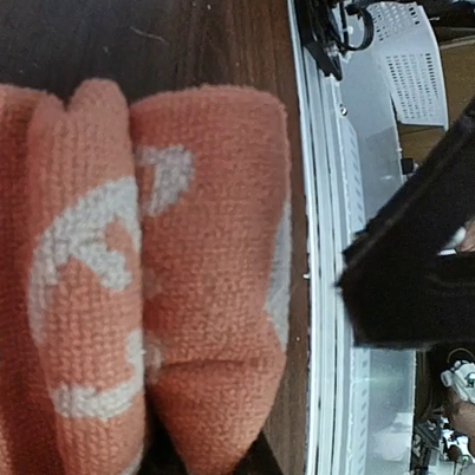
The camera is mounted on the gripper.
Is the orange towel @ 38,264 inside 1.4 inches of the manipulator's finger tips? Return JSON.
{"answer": false}
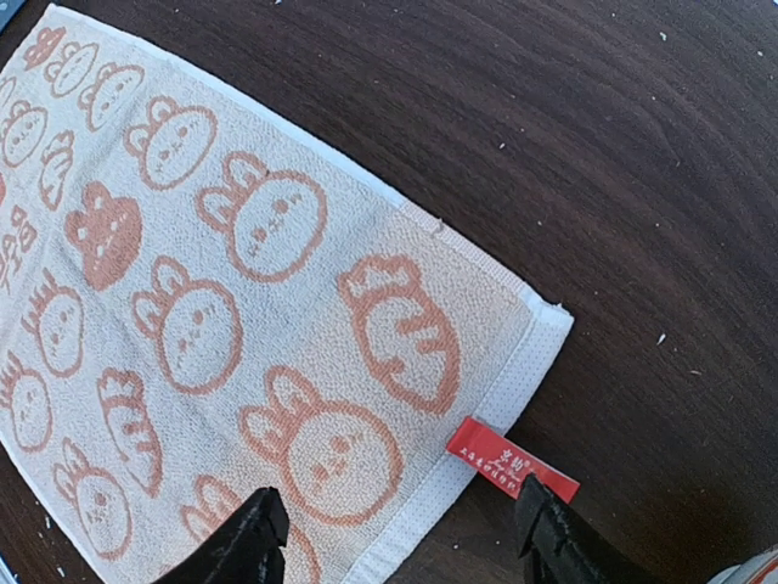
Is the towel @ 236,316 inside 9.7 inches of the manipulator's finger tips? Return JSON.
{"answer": true}
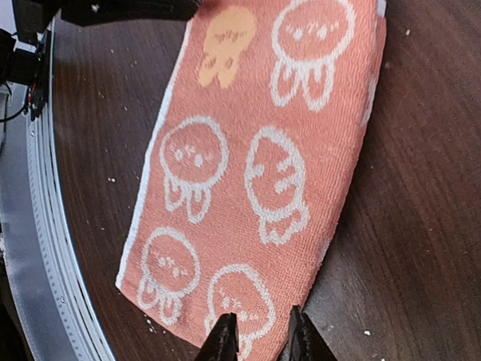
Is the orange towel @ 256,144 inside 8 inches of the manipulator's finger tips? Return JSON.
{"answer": true}
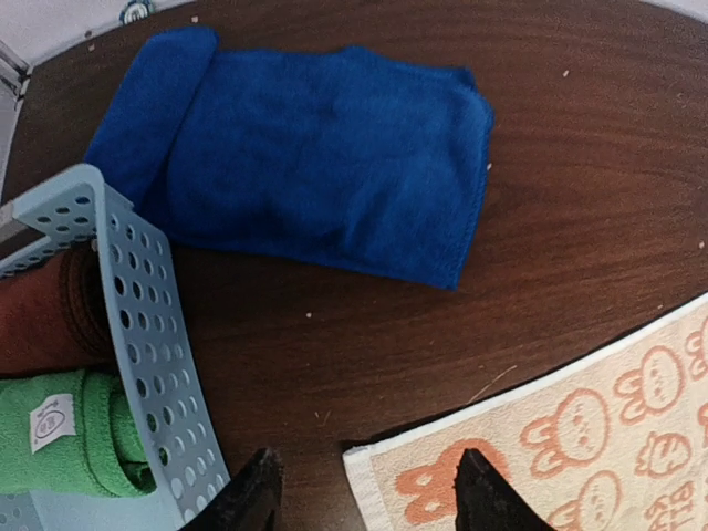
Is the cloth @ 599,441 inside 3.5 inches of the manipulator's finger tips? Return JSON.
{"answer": false}
